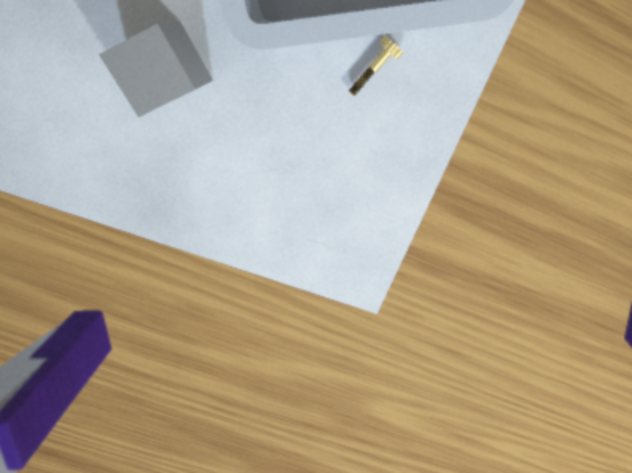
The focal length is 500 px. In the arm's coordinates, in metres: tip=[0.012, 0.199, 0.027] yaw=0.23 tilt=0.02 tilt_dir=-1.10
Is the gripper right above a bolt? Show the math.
Bolt: at (376, 64)
Where the gripper would land: (363, 164)
Offset right in the image ≈ 0.006 m
Offset up in the image ≈ 0.042 m
Image right, in the arm's axes = (cos(yaw), sin(yaw)) = (cos(0.23), sin(0.23)) = (0.974, 0.228)
Image up, in the arm's axes = (-sin(yaw), cos(yaw)) = (-0.228, 0.974)
Move = offset right × image right + offset up × image up = 0.006 × (0.974, 0.228) + 0.042 × (-0.228, 0.974) = (-0.004, 0.042) m
Target = tip + move = (0.012, 0.199) + (-0.004, 0.042) = (0.008, 0.241) m
Distance to move = √((-0.004)² + 0.042²) = 0.042 m
Lined up (within 0.02 m)? 0.042 ≥ 0.02, so no
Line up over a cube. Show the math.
Cube: at (156, 67)
Where the gripper would land: (363, 164)
Offset right in the image ≈ -0.071 m
Offset up in the image ≈ 0.043 m
Image right, in the arm's axes = (cos(yaw), sin(yaw)) = (cos(0.23), sin(0.23)) = (0.974, 0.228)
Image up, in the arm's axes = (-sin(yaw), cos(yaw)) = (-0.228, 0.974)
Move = offset right × image right + offset up × image up = -0.071 × (0.974, 0.228) + 0.043 × (-0.228, 0.974) = (-0.079, 0.026) m
Target = tip + move = (0.012, 0.199) + (-0.079, 0.026) = (-0.067, 0.225) m
Distance to move = √((-0.079)² + 0.026²) = 0.083 m
Lined up already (within 0.02 m)? 0.083 ≥ 0.02, so no
